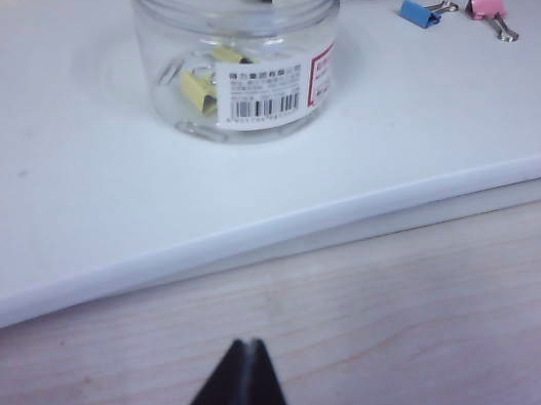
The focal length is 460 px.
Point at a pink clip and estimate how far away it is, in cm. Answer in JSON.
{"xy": [479, 7], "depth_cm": 34.5}
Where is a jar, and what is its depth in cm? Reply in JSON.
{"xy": [263, 47], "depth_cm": 19.9}
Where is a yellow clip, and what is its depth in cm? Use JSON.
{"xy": [199, 91], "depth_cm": 21.4}
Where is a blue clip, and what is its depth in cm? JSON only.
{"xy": [423, 16], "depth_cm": 33.2}
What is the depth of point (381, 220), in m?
0.25
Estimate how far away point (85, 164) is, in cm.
21.7
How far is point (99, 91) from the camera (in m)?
0.26
